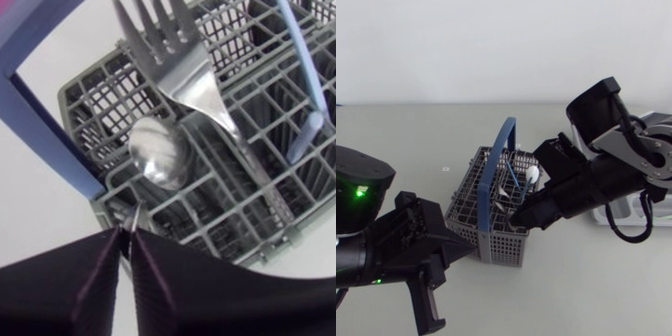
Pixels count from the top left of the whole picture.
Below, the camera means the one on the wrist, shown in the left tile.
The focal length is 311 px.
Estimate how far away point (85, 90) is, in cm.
18.3
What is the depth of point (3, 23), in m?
0.077
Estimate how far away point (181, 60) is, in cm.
9.8
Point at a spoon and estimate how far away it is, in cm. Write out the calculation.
Pixel: (159, 153)
Edge pixels: (137, 120), (183, 184)
Apparent span = √((183 − 137)² + (184 − 120)²) = 79 px
True span ≈ 3.3 cm
Depth = focal length × true span / apparent span = 311 × 3.3 / 79 = 13.0 cm
